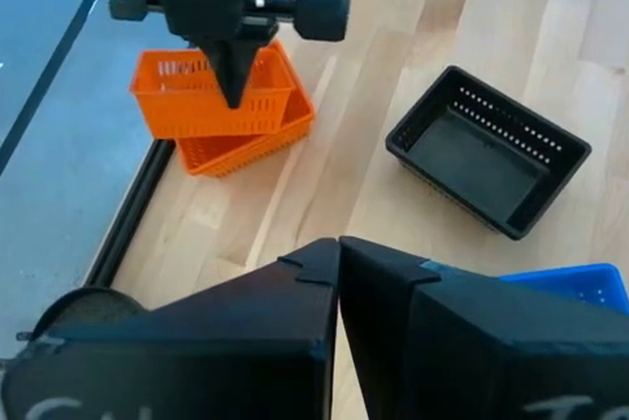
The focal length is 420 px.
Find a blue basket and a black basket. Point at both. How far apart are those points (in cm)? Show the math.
Blue basket: at (591, 284), depth ≈ 37.4 cm
Black basket: at (469, 139), depth ≈ 48.8 cm
Offset in the image plane ≈ 15.6 cm
Depth offset = 48.8 − 37.4 = 11.4 cm
Total distance = √(offset in the image plane² + depth offset²) = √(15.6² + 11.4²) = 19.3 cm
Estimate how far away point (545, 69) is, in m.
0.505
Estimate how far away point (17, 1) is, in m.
2.173
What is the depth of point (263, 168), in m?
0.517
